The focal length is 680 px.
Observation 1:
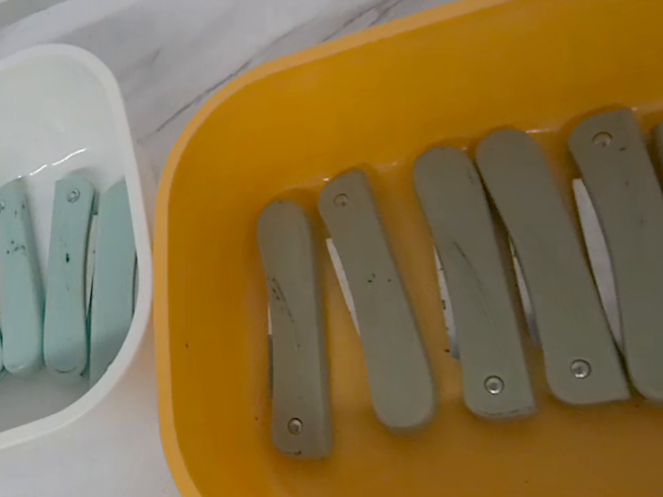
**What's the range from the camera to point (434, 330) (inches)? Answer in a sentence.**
The camera sees point (434, 330) at a depth of 10.6 inches.

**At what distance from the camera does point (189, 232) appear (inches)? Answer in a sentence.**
From the viewpoint of this photo, point (189, 232) is 10.0 inches away.

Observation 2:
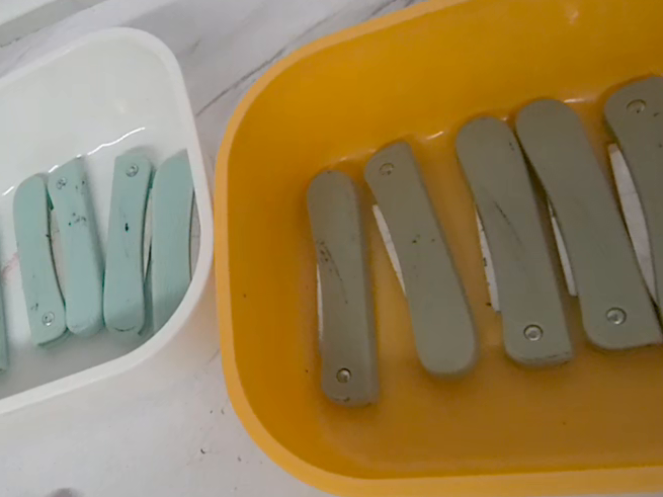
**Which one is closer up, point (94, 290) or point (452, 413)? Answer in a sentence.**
In the comparison between point (94, 290) and point (452, 413), the closer to the camera is point (452, 413).

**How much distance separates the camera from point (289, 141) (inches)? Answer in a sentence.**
Seen from the camera, point (289, 141) lies at a depth of 11.8 inches.

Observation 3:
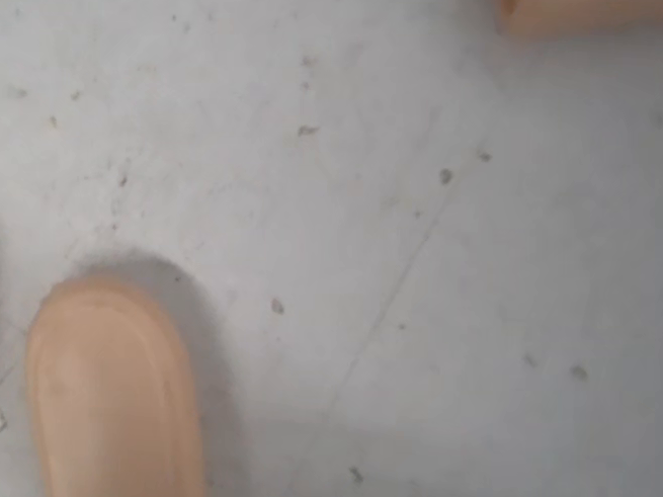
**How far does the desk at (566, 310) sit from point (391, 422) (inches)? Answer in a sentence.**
Taking depth into account, point (391, 422) and the desk at (566, 310) are 1.1 inches apart.

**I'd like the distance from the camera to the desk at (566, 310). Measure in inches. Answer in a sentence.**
The distance between the camera and the desk at (566, 310) comes out to 4.2 inches.

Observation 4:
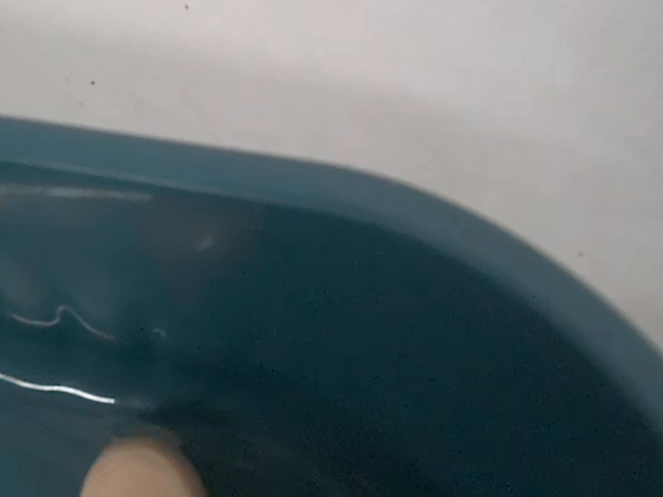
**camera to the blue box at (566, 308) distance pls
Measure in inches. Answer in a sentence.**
The blue box at (566, 308) lies at roughly 3.0 inches from the camera.

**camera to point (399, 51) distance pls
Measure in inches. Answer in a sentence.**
The camera is separated from point (399, 51) by 6.6 inches.

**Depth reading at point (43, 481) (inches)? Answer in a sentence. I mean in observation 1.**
The distance between the lens and point (43, 481) is 10.8 inches.

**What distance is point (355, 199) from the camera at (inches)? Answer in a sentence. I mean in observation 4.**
Looking through the camera, point (355, 199) is about 3.1 inches away.

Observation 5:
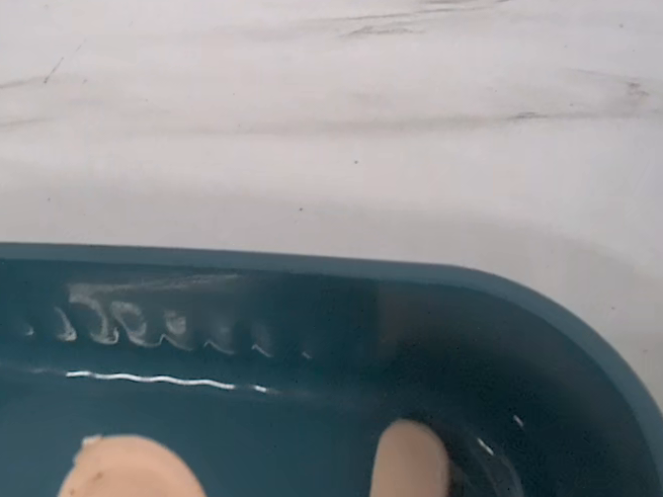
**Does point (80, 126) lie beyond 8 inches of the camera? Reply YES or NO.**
YES

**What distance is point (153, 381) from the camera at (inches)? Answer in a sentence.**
The range from the camera to point (153, 381) is 9.2 inches.

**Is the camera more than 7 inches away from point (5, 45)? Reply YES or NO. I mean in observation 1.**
YES

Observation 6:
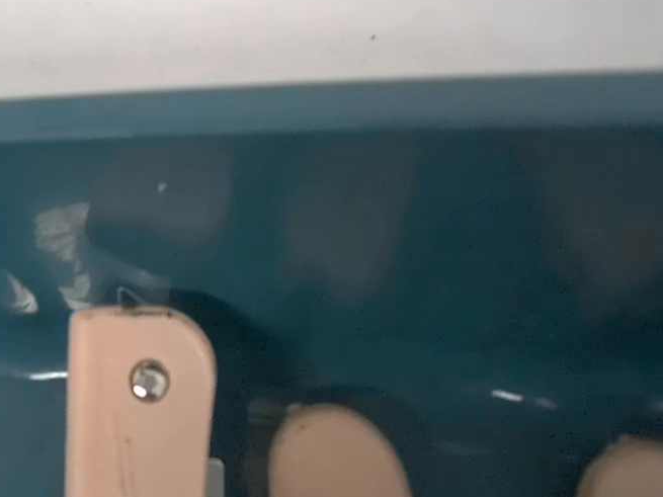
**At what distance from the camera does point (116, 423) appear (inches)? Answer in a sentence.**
The z-distance from the camera to point (116, 423) is 3.7 inches.

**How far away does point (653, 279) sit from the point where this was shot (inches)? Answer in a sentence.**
The distance between the camera and point (653, 279) comes out to 4.0 inches.

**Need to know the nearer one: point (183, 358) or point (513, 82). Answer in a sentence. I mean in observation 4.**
From the camera's viewpoint, the closer of point (183, 358) and point (513, 82) is point (183, 358).

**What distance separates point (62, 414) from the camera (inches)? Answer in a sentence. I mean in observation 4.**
Point (62, 414) has a depth from the camera of 4.6 inches.

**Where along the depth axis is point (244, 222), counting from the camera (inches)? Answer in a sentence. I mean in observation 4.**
Measured from the camera, point (244, 222) is 3.2 inches away.

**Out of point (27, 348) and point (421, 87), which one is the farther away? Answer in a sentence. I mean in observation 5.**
Checking point (27, 348) against point (421, 87), the farther from the camera turns out to be point (421, 87).

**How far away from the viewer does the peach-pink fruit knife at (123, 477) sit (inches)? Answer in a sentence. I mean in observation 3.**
The camera is separated from the peach-pink fruit knife at (123, 477) by 3.2 inches.

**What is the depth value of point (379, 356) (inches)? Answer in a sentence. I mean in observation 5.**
The picture puts point (379, 356) at a depth of 8.7 inches.

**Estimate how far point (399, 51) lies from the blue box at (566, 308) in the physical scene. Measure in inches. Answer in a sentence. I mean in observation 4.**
The actual distance between the blue box at (566, 308) and point (399, 51) is close to 4.1 inches.

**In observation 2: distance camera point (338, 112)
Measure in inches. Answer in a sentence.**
The camera is separated from point (338, 112) by 11.9 inches.

